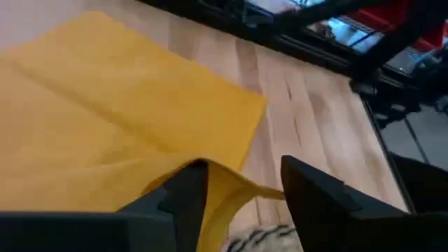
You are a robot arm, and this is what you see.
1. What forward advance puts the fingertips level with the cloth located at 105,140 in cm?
8.1
